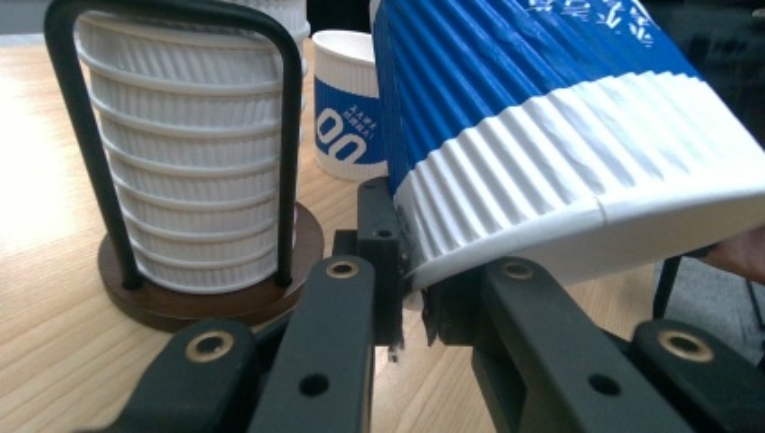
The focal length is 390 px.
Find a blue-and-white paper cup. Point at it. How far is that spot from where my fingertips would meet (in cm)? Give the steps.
Where the fingertips would meet: at (417, 223), depth ≈ 11.2 cm
Blue-and-white paper cup: at (349, 148), depth ≈ 27.8 cm
Forward = object depth - fingertip depth = 27.8 - 11.2 = 16.6 cm
Right of the fingertips ≈ -3.3 cm
Down from the fingertips ≈ -5.0 cm
Total distance = √(forward² + right² + down²) = √(16.6² + (-3.3)² + (-5.0)²) = 17.6 cm
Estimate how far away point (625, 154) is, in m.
0.072
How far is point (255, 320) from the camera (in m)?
0.174
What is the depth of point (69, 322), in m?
0.163
